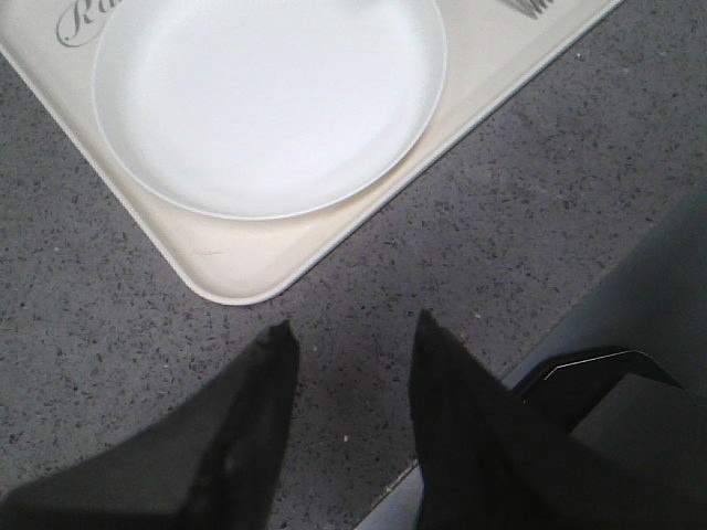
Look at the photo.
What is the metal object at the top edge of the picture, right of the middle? It looks like the tines of a fork, with the rest out of view.
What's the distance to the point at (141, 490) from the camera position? about 6.2 centimetres
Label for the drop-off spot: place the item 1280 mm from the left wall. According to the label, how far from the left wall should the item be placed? The label says it should be placed 1280 mm from the left wall.
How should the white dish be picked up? Grip it gently by its rim and keep it level as you lift.
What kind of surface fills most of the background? A dark grey speckled countertop.
